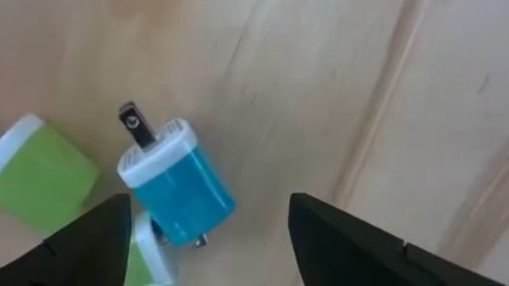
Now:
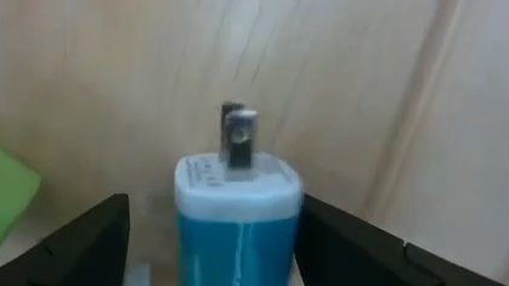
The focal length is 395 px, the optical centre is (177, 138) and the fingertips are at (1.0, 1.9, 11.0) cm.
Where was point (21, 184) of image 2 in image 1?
[87, 173]
